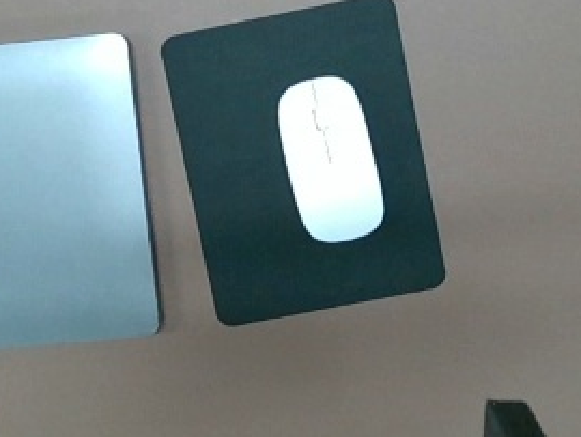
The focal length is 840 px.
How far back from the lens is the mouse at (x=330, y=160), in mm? 577
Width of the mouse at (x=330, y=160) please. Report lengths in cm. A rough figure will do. 6
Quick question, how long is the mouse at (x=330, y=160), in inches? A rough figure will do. 4
